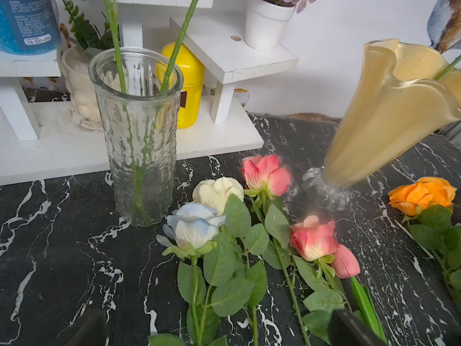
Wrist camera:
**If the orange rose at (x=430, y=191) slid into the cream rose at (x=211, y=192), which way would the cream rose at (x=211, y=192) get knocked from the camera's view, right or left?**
left

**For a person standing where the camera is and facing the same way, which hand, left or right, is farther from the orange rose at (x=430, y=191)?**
left

